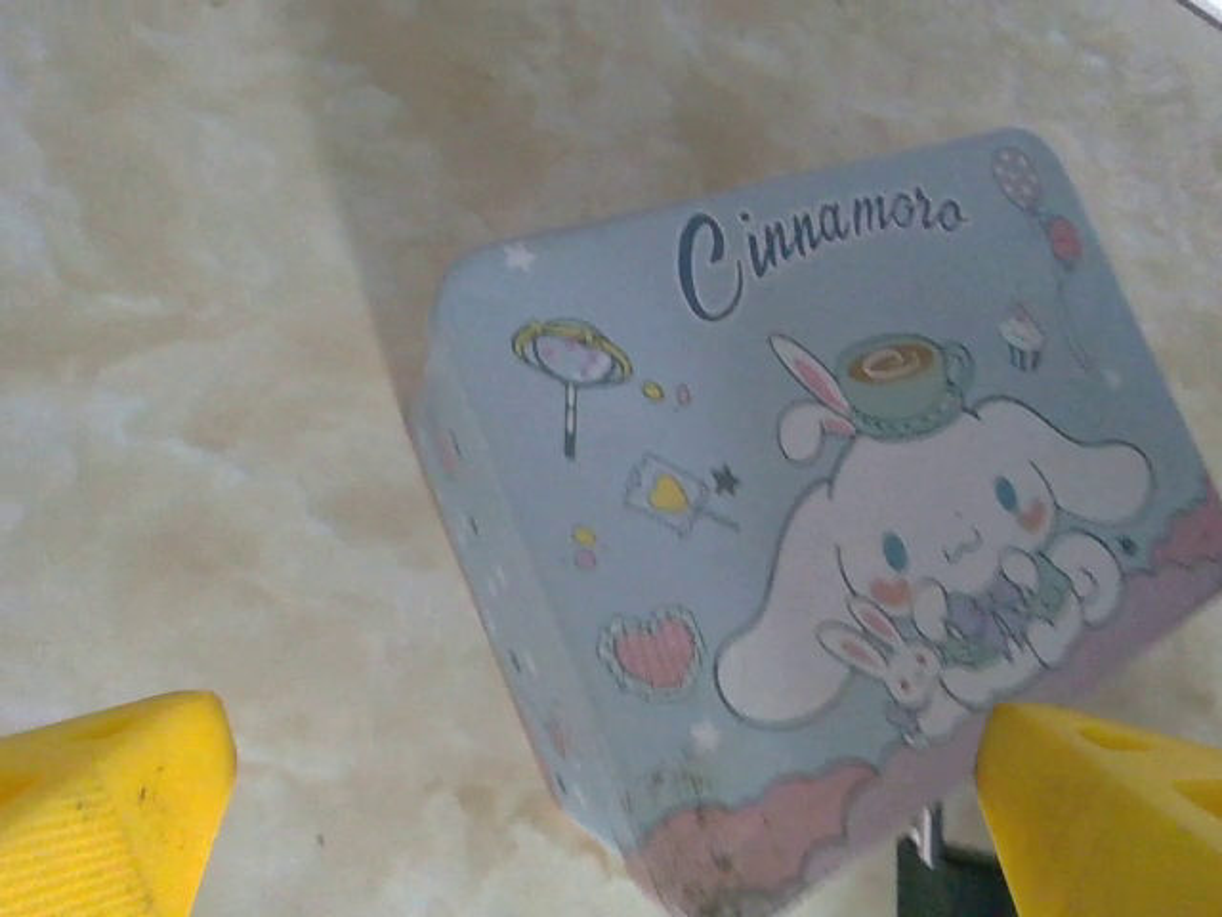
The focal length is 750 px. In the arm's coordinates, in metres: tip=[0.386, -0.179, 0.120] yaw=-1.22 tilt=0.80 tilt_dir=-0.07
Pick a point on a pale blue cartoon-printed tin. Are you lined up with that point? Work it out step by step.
Pale blue cartoon-printed tin: pixel (812, 467)
Going straight down, the gripper lands at: (441, 698)
Offset right in the picture ~ 0.056 m
Offset up in the picture ~ 0.048 m
Picture right, in the arm's axes = (cos(yaw), sin(yaw)) = (cos(-1.22), sin(-1.22)) = (0.344, -0.939)
Picture up, in the arm's axes = (-sin(yaw), cos(yaw)) = (0.939, 0.344)
Move = offset right * picture right + offset up * picture up = 0.056 * (0.344, -0.939) + 0.048 * (0.939, 0.344) = (0.064, -0.036) m
Target = tip + move = (0.386, -0.179) + (0.064, -0.036) = (0.450, -0.215) m
Distance to move = sqrt(0.064**2 + (-0.036)**2) = 0.073 m
Lined up (within 0.02 m)? 0.073 >= 0.02, so no
